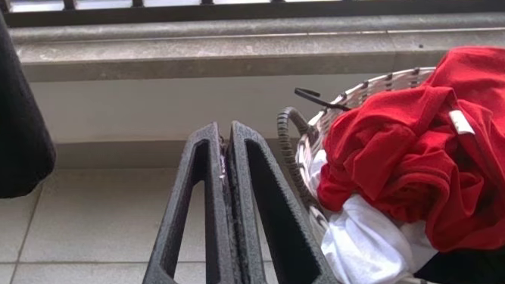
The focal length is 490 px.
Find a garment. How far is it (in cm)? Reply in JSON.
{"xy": [423, 148], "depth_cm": 46.3}
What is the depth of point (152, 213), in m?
0.966
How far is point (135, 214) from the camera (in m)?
0.962
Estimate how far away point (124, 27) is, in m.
0.926
